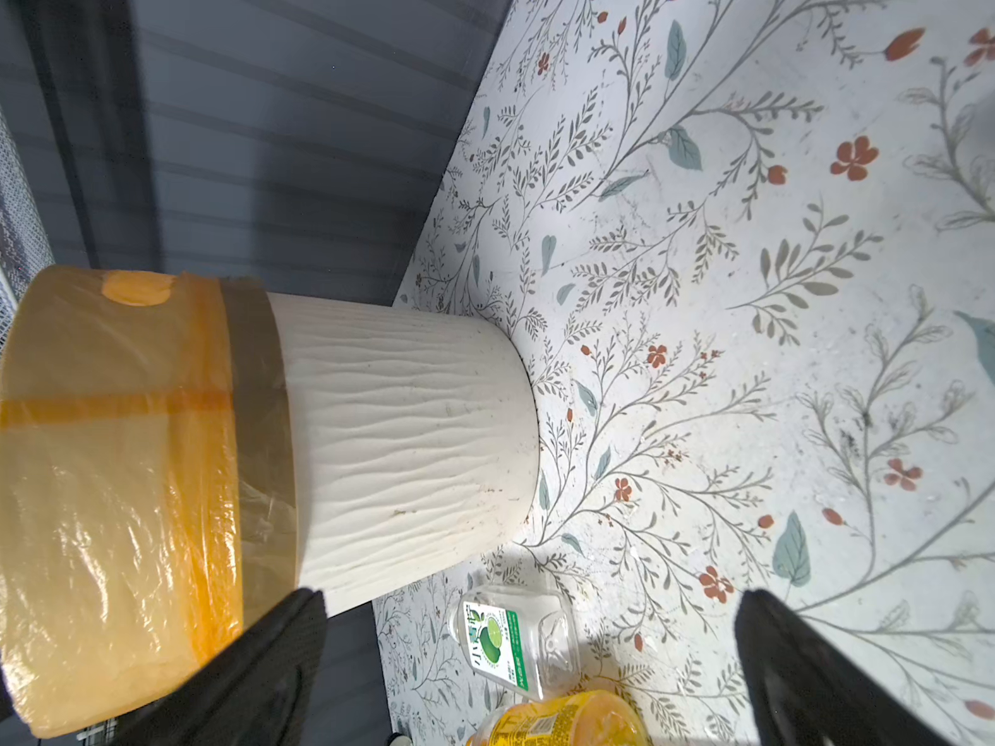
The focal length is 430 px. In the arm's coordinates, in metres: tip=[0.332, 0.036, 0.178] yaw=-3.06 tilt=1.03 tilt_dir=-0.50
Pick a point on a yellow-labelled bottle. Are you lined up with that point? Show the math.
Yellow-labelled bottle: pixel (589, 724)
Going straight down, the gripper lands at: (825, 493)
Offset right in the image: about -0.120 m
Offset up in the image: about -0.152 m
Image right, in the arm's axes = (cos(yaw), sin(yaw)) = (cos(-3.06), sin(-3.06)) = (-0.997, -0.082)
Image up, in the arm's axes = (-sin(yaw), cos(yaw)) = (0.082, -0.997)
Move = offset right * image right + offset up * image up = -0.120 * (-0.997, -0.082) + (-0.152) * (0.082, -0.997) = (0.107, 0.161) m
Target = tip + move = (0.332, 0.036) + (0.107, 0.161) = (0.439, 0.197) m
Distance to move = sqrt(0.107^2 + 0.161^2) = 0.193 m
Lined up (within 0.02 m)? 0.193 >= 0.02, so no
